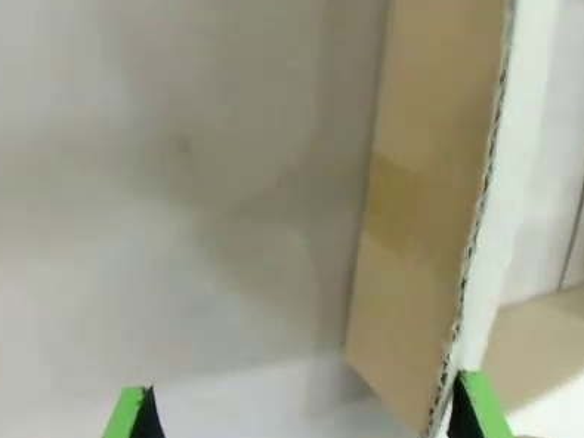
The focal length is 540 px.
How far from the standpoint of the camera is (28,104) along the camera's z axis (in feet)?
0.662

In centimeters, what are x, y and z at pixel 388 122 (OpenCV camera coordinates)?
(5.0, -5.0, 27.3)

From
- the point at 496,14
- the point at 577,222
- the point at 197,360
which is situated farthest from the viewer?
the point at 577,222

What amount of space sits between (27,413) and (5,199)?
0.401ft

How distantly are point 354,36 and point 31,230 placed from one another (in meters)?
0.181

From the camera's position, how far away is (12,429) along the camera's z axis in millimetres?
251

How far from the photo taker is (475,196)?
0.221 meters

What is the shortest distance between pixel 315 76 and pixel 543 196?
223 millimetres

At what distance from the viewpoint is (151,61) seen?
22.0 cm

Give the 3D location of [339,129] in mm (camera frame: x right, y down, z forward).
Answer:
(25, -46, 276)

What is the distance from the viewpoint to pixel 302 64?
0.828ft

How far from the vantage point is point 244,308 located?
11.47 inches

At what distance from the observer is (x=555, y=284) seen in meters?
0.436

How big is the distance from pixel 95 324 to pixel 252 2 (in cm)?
17.3

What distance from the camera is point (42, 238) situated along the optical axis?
0.738 ft

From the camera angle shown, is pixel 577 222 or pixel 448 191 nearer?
pixel 448 191

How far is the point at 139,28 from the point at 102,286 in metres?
0.122

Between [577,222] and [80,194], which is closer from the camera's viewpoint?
[80,194]

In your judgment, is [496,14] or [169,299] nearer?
[496,14]

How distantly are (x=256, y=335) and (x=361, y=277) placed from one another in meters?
0.070

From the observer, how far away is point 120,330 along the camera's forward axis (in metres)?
0.261

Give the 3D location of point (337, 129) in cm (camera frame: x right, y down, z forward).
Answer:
(2.4, -4.6, 27.6)

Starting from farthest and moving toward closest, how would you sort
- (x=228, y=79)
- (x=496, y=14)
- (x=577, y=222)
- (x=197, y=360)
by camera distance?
(x=577, y=222), (x=197, y=360), (x=228, y=79), (x=496, y=14)
